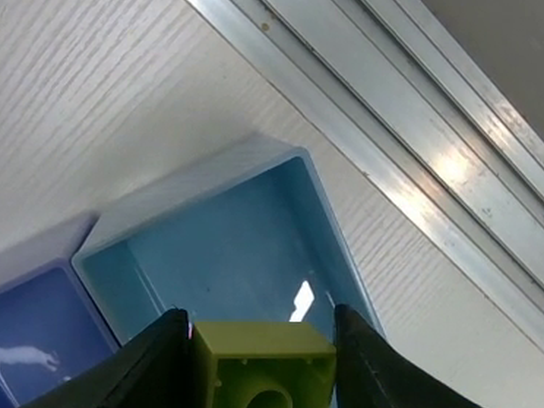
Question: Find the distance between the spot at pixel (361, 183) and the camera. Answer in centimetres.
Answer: around 24.9cm

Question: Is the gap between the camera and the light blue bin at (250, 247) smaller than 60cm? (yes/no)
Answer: yes

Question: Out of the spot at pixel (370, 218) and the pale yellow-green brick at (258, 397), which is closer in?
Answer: the pale yellow-green brick at (258, 397)

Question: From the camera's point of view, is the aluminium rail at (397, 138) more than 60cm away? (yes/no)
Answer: no

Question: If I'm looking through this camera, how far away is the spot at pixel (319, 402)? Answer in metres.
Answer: around 0.127m

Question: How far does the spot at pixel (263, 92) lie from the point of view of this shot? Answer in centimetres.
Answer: around 23.4cm

